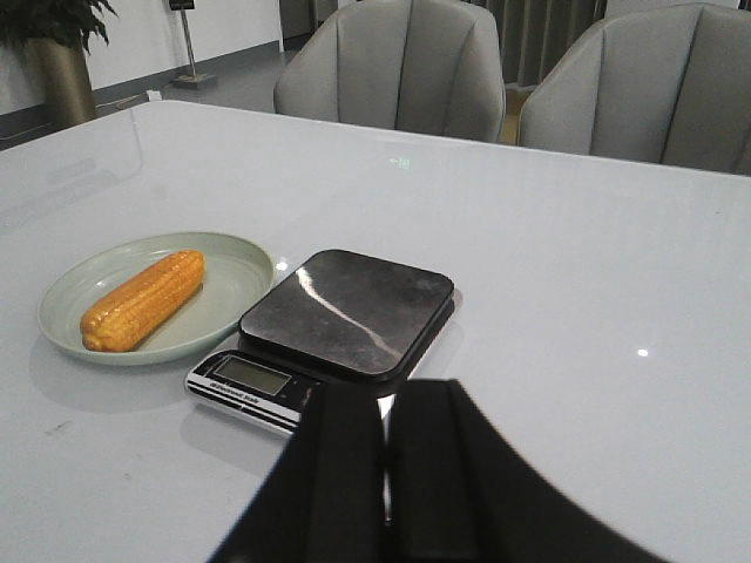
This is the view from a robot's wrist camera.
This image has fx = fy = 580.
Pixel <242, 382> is 2.6 centimeters above the table.
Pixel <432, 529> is 23.5 centimeters above the table.
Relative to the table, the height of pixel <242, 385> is 2.5 centimeters.
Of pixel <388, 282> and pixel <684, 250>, pixel <388, 282> is higher.
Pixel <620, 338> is 0.0 centimeters above the table.
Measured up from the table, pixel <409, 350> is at 3.9 centimeters.
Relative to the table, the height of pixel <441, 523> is 23.5 centimeters.
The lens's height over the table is 30.0 centimeters.
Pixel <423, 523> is 23.5 centimeters above the table.
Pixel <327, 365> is 3.6 centimeters above the table.
